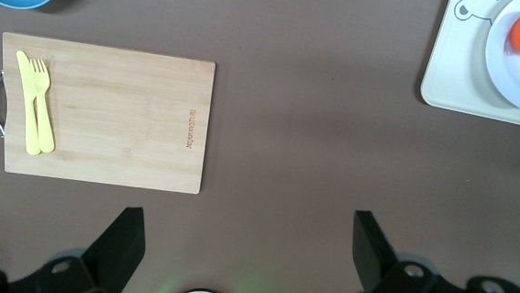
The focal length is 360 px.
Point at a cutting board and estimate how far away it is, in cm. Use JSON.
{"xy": [128, 110], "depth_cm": 58.9}
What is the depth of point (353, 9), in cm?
58.9
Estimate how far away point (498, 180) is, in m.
0.69
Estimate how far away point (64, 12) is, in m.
0.56
